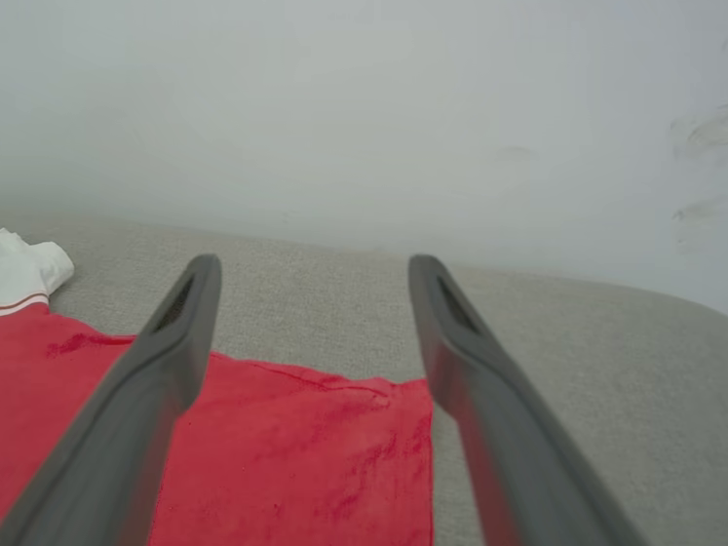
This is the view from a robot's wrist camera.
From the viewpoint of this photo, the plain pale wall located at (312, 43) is 51.2 centimeters away.
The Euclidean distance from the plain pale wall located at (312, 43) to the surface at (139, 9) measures 21.0 centimeters.
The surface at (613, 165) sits 55.5 centimeters from the camera.
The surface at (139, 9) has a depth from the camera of 50.7 centimeters.
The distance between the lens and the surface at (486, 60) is 50.8 centimeters.
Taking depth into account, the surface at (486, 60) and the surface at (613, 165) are 18.7 centimeters apart.
